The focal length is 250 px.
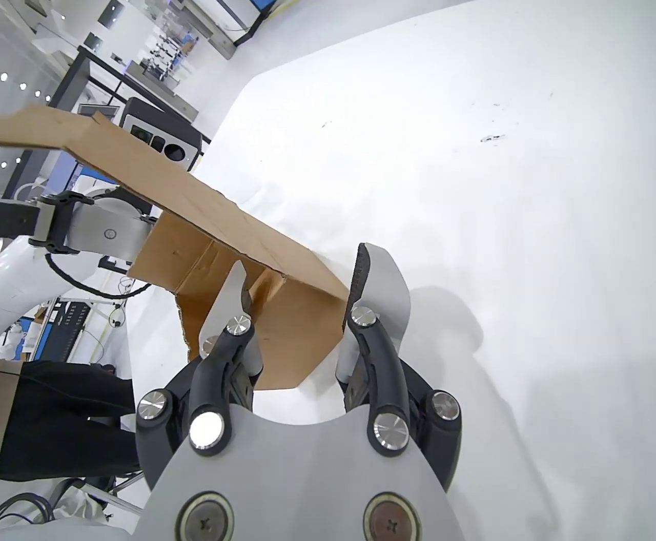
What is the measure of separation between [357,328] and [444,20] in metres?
0.294

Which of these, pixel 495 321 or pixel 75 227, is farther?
pixel 75 227

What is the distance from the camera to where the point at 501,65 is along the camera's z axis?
0.488 feet

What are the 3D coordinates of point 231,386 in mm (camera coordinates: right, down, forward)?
(-21, 33, 70)

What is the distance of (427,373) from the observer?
5.02 inches

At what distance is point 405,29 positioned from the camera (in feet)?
0.749

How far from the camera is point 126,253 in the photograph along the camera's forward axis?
216mm

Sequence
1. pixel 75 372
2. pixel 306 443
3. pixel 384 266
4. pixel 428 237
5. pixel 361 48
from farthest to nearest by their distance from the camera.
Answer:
pixel 75 372, pixel 361 48, pixel 428 237, pixel 384 266, pixel 306 443

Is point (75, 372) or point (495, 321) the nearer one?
point (495, 321)

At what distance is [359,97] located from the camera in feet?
0.809

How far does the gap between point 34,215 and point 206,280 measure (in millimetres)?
120

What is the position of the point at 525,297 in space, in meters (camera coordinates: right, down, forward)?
(0.105, 0.013, 0.108)

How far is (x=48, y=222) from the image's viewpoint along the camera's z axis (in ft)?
0.559

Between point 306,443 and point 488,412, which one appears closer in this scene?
point 306,443

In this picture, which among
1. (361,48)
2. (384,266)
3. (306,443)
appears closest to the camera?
(306,443)

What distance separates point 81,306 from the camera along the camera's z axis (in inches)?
102.37

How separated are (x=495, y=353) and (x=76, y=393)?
1.036m

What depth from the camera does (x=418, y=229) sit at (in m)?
0.158

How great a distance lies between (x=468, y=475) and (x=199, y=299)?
218 millimetres

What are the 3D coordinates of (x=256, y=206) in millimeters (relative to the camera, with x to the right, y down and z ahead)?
(-64, -81, 318)

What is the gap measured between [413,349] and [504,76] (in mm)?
192

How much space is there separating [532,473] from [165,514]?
0.131 meters

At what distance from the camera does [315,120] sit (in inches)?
11.43
